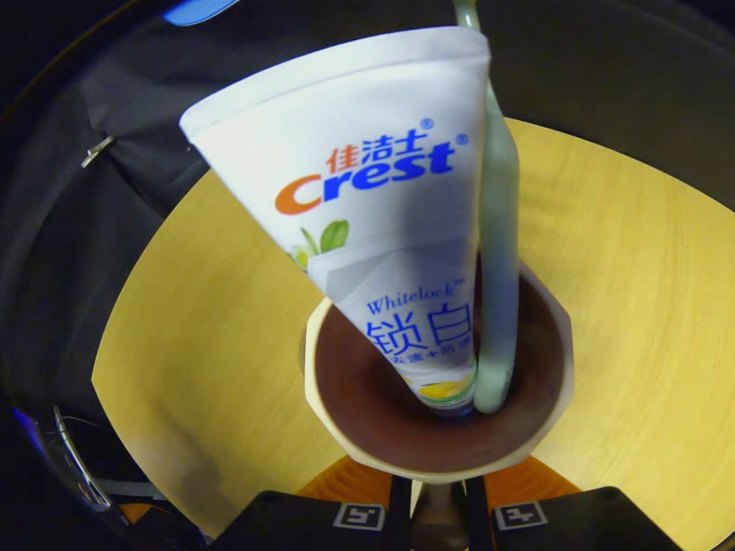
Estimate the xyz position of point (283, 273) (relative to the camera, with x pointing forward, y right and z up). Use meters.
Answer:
(0.313, -0.091, 0.003)

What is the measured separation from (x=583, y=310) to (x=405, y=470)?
0.20 meters

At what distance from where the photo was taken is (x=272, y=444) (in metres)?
0.23

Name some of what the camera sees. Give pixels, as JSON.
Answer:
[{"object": "toothpaste tube", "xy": [367, 192]}, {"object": "cup", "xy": [322, 389]}]

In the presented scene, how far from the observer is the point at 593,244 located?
21.6 centimetres

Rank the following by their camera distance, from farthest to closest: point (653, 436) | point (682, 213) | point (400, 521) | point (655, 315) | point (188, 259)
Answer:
1. point (188, 259)
2. point (682, 213)
3. point (655, 315)
4. point (653, 436)
5. point (400, 521)

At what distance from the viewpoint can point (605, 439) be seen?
0.14 metres

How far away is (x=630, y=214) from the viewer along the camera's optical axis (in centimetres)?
21.2

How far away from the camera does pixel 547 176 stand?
0.27m

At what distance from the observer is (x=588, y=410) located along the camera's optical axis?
15.9 cm

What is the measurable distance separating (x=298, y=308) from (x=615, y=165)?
397 mm

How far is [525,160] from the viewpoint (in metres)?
0.28

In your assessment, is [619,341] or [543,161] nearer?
[619,341]

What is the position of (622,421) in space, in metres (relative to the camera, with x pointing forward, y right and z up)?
(0.141, 0.189, -0.128)

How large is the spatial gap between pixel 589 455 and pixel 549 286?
6.48 inches

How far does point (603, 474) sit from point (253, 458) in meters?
0.32

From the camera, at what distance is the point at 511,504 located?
0.178ft

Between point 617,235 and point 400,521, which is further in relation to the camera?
point 617,235
